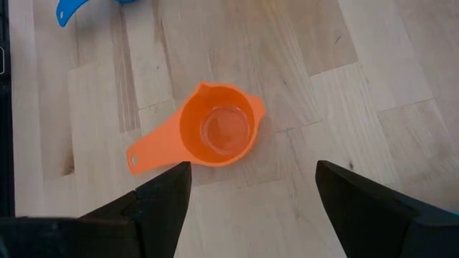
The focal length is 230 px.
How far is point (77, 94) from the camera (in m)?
0.287
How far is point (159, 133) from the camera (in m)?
0.212
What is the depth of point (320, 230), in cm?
20.4
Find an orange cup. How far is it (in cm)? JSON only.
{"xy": [206, 136], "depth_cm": 23.6}
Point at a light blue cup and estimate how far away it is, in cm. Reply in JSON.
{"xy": [64, 15], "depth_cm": 28.0}
